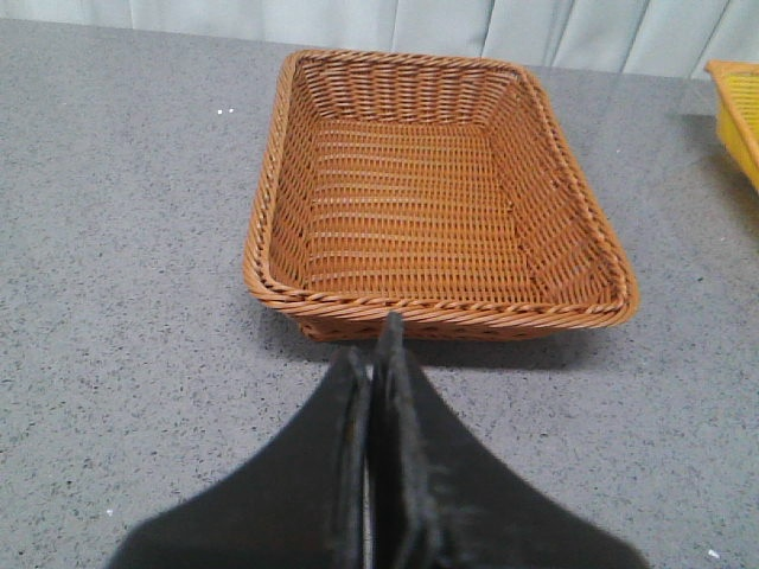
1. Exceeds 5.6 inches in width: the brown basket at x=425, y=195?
yep
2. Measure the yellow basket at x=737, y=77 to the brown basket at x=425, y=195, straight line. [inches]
Going straight from the yellow basket at x=737, y=77 to the brown basket at x=425, y=195 covers 15.0 inches.
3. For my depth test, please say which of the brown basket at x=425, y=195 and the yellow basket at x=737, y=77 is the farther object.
Of the brown basket at x=425, y=195 and the yellow basket at x=737, y=77, the one sitting further away is the yellow basket.
